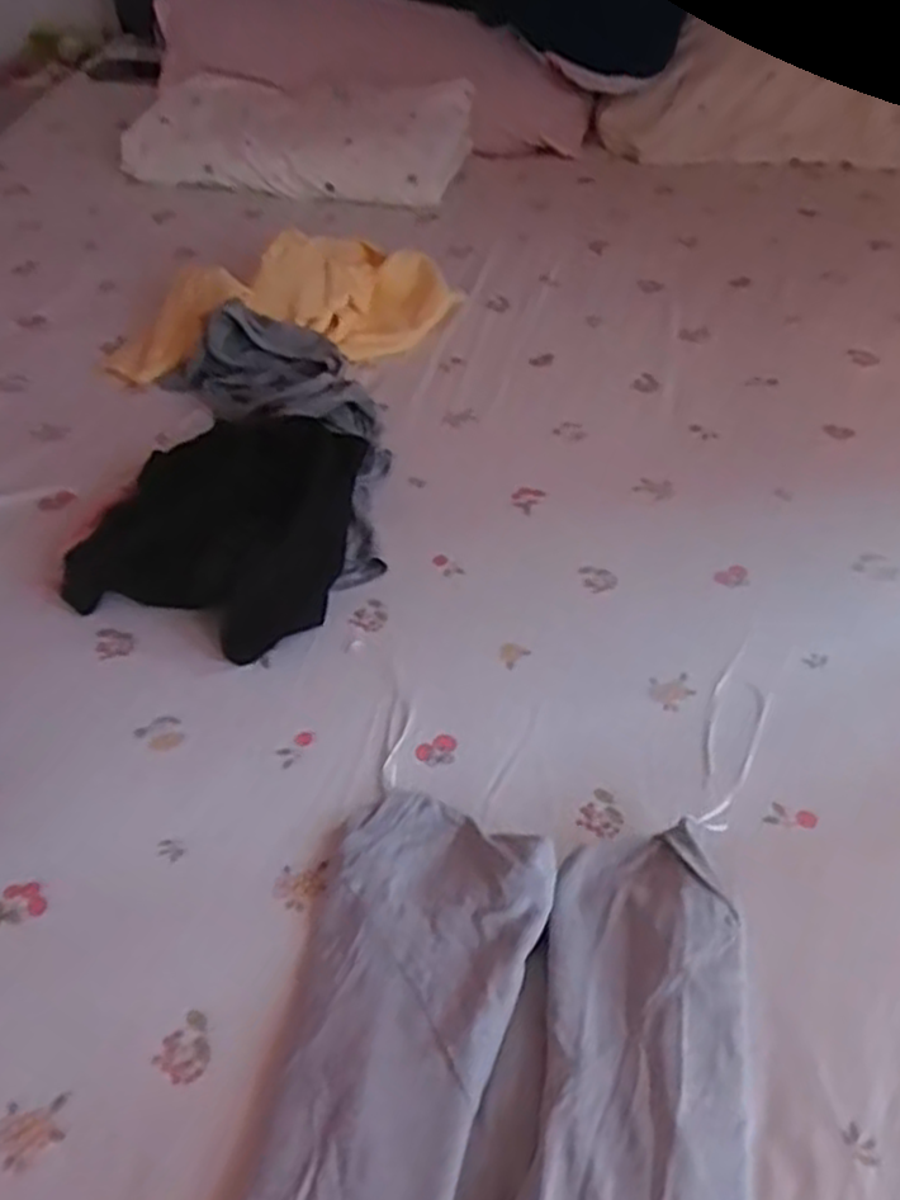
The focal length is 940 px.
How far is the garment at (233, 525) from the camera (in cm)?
77.5
